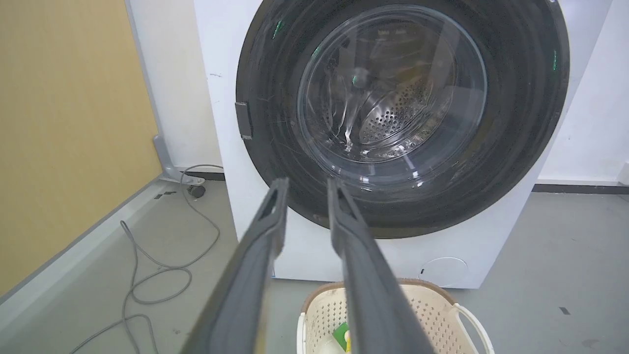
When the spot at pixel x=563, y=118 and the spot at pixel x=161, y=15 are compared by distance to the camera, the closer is the spot at pixel x=563, y=118.
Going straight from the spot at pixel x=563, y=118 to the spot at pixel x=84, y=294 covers 116 cm.
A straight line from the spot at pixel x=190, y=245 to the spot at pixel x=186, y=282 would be 15 cm long.
